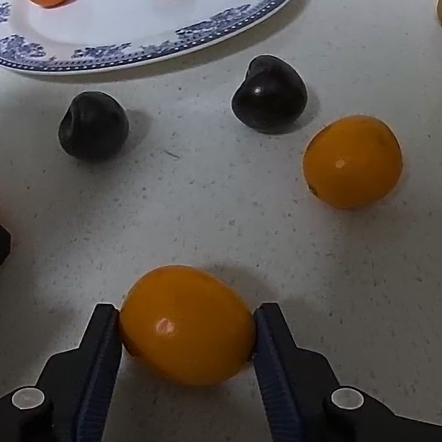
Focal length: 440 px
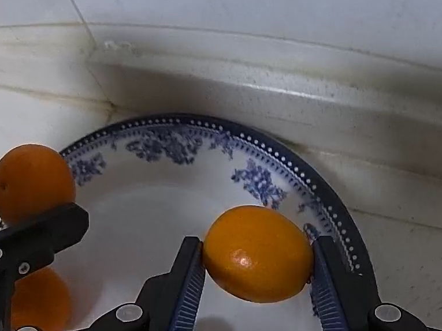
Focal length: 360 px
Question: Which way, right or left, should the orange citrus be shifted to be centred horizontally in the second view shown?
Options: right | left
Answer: right

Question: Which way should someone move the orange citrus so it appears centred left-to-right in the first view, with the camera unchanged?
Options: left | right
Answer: left

